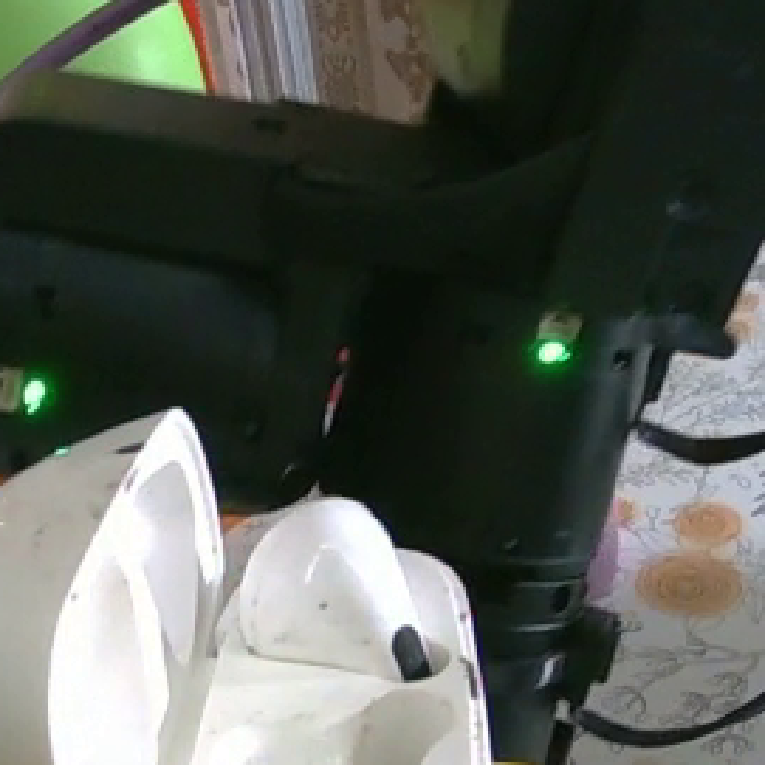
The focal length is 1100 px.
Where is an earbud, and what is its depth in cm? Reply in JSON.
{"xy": [323, 597], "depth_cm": 8.3}
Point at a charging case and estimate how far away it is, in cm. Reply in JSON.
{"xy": [103, 738], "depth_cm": 6.3}
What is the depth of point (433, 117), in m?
0.212
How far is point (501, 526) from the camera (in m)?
0.193
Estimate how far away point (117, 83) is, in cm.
18.9
